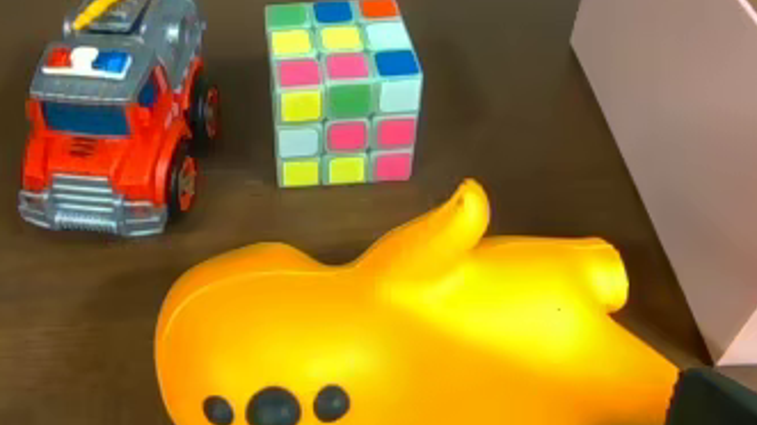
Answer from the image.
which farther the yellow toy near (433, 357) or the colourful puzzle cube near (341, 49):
colourful puzzle cube
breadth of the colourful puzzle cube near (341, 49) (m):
0.055
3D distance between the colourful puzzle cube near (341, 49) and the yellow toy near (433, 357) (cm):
13.4
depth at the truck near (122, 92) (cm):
25.8
